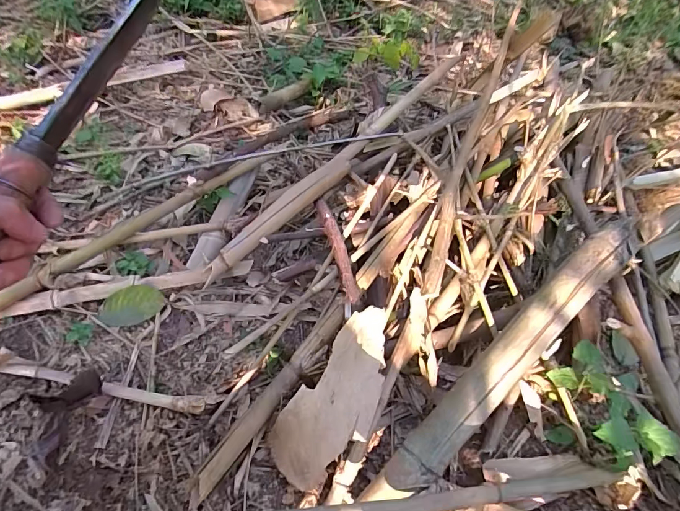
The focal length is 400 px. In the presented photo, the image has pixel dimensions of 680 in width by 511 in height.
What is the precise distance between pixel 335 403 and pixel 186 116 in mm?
890

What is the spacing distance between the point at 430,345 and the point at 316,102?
0.824 metres

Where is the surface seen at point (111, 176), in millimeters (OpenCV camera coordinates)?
(-503, -174, 872)

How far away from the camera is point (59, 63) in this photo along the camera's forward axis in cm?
115.1

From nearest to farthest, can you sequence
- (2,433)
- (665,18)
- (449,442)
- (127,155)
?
(449,442) → (2,433) → (127,155) → (665,18)

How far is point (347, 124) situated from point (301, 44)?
0.354 meters

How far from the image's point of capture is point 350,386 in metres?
0.531

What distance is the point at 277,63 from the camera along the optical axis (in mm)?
1229

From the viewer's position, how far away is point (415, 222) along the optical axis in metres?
0.706

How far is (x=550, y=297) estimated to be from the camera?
0.554 meters

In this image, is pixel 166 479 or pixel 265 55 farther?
pixel 265 55

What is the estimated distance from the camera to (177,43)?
135.5 centimetres

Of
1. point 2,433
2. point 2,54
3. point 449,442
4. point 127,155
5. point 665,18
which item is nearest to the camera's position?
point 449,442

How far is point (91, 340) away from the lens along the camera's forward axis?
64.6 cm

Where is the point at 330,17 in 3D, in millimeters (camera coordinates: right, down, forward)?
(-37, -921, 1538)

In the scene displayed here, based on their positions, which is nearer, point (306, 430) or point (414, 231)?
point (306, 430)

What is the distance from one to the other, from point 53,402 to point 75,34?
133.9 cm

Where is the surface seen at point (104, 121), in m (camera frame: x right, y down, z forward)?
(-0.598, -0.340, 1.007)

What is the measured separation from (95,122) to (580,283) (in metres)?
1.108

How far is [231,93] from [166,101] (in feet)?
0.611

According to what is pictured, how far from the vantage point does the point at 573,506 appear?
1.766ft

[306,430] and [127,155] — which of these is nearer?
[306,430]

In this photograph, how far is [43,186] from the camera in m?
0.277
